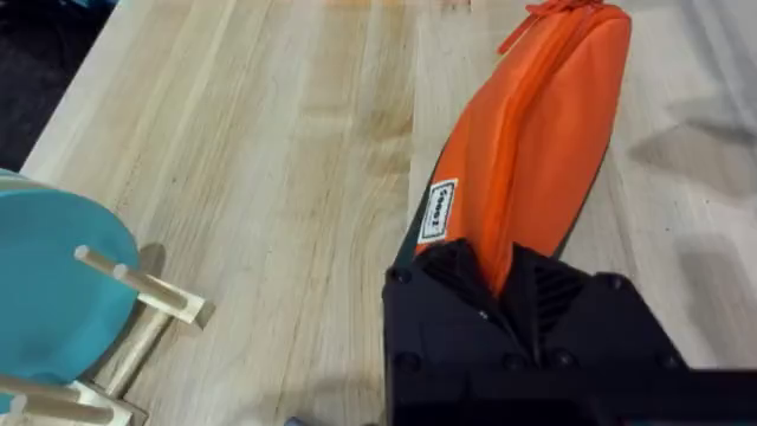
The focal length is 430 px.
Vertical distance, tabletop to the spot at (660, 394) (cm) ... 15.9
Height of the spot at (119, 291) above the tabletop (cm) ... 2.7
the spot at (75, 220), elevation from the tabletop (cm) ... 7.6
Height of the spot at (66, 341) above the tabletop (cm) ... 3.3
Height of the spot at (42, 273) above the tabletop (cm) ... 6.9
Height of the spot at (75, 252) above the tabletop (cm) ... 6.5
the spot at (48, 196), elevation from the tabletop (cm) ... 9.4
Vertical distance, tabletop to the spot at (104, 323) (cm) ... 2.1
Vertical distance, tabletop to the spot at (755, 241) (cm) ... 0.0
